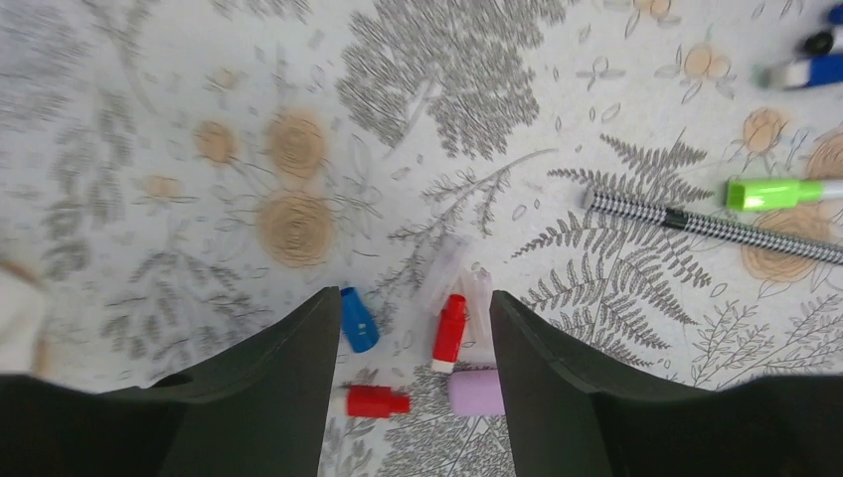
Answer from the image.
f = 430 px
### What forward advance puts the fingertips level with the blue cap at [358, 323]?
approx. 0.9 inches

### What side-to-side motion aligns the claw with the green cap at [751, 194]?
right: 5.8 inches

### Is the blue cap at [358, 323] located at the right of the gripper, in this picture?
no

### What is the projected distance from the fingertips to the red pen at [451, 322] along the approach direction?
approx. 1.0 inches

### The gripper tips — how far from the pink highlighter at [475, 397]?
approx. 3.6 inches

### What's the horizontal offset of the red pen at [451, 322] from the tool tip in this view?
right: 0.6 inches

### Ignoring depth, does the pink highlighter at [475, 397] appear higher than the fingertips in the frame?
no

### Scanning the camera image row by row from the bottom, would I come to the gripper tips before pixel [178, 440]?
no

